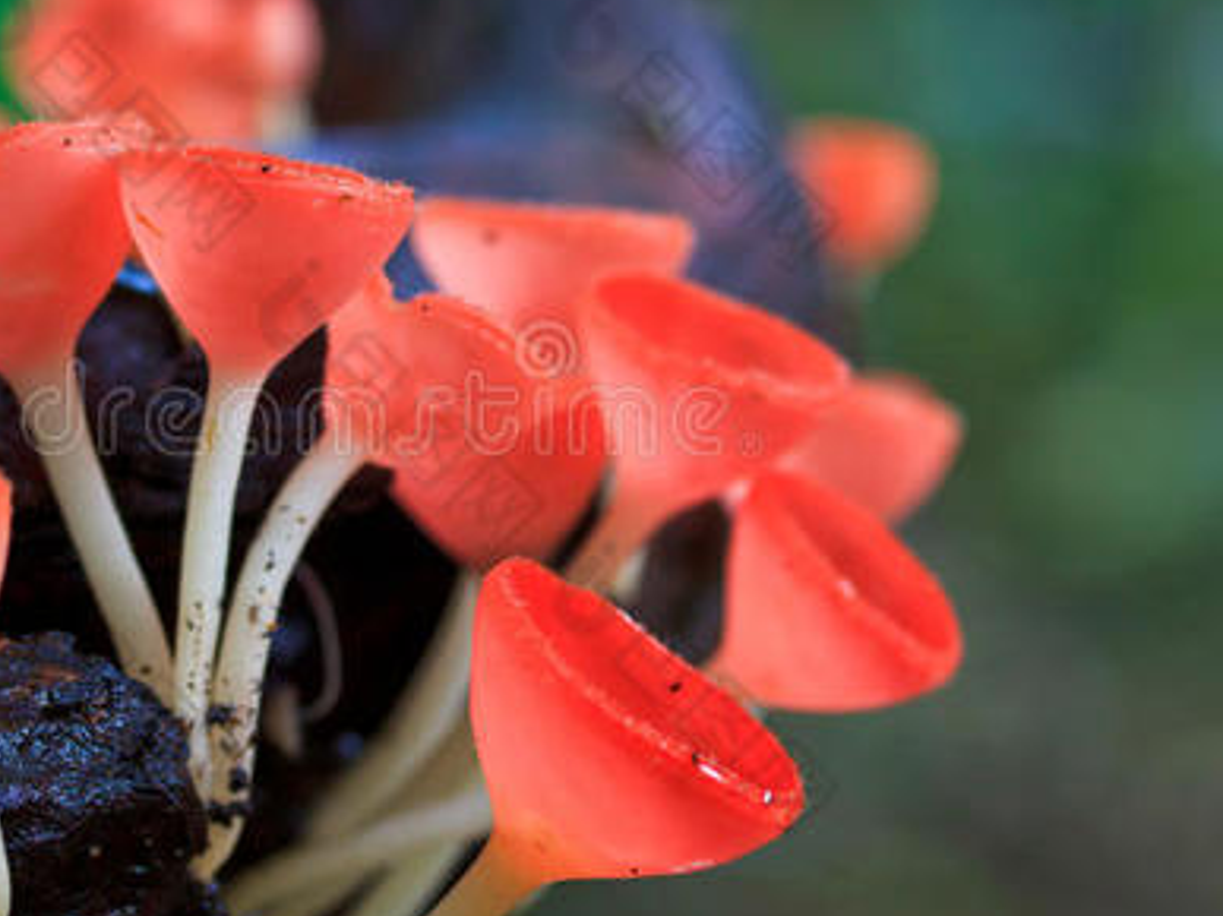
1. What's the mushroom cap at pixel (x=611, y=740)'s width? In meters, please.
approximately 0.025 m
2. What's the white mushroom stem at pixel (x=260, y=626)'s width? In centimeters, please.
approximately 0.4 cm
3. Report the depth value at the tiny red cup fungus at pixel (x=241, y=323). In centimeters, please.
approximately 15.9 cm
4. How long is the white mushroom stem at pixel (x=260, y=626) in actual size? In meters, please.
approximately 0.037 m
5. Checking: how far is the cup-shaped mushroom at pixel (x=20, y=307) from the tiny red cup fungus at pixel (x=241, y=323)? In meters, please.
approximately 0.017 m
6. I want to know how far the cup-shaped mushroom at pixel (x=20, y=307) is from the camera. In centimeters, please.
approximately 16.1 cm
